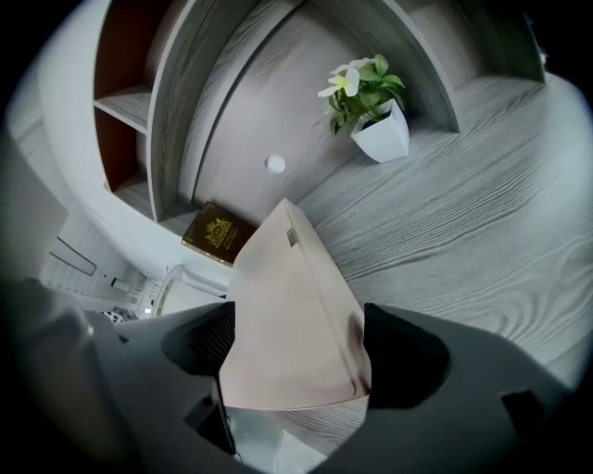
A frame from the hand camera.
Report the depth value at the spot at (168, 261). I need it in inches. Roughly 43.6 inches.
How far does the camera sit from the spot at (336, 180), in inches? Roughly 10.9 inches from the viewpoint.
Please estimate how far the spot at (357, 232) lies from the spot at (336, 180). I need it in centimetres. Best guess: 15.0 centimetres.
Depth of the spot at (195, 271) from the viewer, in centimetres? Estimated at 116.7 centimetres.
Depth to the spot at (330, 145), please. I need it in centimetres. 25.9 centimetres.
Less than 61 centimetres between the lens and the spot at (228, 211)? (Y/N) Y
